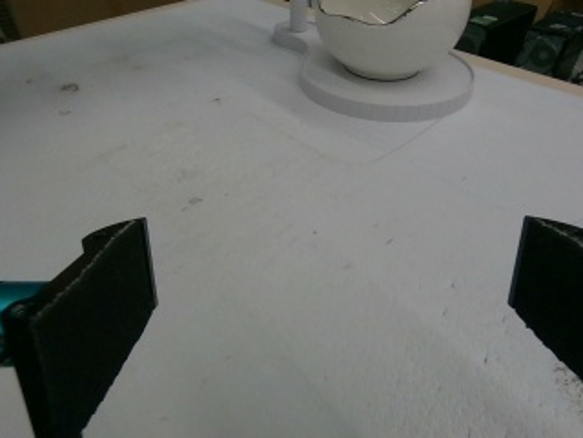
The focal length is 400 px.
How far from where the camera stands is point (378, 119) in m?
0.33

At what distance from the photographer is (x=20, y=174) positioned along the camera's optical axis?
28.5 cm

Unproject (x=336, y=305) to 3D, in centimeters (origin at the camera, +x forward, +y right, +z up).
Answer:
(20.0, 2.2, -4.4)

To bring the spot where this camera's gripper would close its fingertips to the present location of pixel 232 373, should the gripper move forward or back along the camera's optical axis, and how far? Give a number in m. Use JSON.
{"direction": "forward", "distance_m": 0.062}

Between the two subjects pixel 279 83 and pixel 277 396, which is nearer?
pixel 277 396

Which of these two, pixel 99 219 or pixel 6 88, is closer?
pixel 99 219

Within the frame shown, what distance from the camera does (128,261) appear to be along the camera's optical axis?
85 mm

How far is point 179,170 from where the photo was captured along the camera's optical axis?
28.5 centimetres

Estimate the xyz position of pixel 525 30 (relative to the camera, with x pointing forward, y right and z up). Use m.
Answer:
(1.533, 0.910, 0.734)

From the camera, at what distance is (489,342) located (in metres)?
0.18

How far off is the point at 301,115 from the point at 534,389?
10.04 inches

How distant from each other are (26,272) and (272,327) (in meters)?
0.14

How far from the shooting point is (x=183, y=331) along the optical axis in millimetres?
189

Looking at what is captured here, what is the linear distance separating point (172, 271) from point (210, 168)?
0.10 metres

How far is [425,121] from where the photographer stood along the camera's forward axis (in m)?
0.33

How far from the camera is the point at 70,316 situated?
0.214ft

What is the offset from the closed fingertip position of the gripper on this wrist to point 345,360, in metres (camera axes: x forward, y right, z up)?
(0.065, 0.016, -0.057)

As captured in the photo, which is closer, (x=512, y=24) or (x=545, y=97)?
(x=545, y=97)

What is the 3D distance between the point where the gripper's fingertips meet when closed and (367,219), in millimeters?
138

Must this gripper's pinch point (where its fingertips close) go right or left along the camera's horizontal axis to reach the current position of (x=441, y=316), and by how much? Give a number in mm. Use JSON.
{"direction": "right", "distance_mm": 65}

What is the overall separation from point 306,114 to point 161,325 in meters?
0.22

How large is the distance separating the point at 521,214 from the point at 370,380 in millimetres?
152

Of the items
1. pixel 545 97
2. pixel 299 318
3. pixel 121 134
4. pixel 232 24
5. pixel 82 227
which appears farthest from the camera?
pixel 232 24

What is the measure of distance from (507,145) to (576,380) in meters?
0.19

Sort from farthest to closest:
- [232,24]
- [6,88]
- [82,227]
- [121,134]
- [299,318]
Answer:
1. [232,24]
2. [6,88]
3. [121,134]
4. [82,227]
5. [299,318]

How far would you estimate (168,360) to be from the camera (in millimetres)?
179

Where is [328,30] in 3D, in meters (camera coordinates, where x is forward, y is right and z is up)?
(0.341, 0.032, 0.163)
